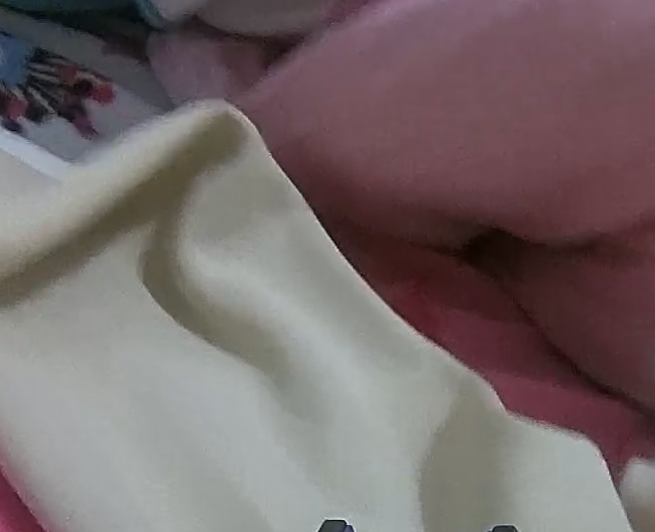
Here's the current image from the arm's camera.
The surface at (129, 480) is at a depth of 157mm.
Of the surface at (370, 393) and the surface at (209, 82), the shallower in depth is the surface at (370, 393).
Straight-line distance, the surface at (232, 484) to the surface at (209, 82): 187mm.
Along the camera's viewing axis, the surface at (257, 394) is 214mm out.
